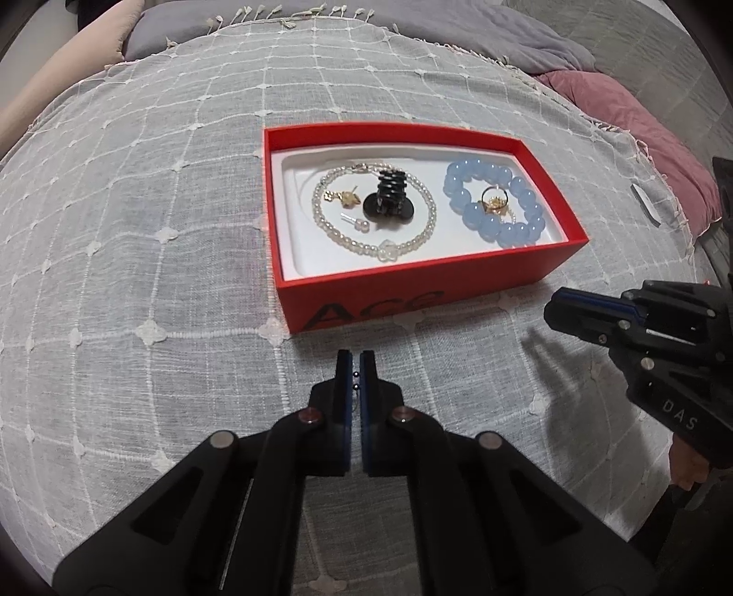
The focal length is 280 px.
### distance from camera to the spot at (x=544, y=445) (meters)?
0.123 m

### Who's farther from the camera here, the spot at (x=527, y=85) or the spot at (x=295, y=426)?
The spot at (x=527, y=85)

### What depth would a depth sensor at the camera report for the spot at (x=381, y=50) (meters)?
0.378 m

### Give me the range from the camera to the spot at (x=223, y=146). Measure in meters.
0.196 m

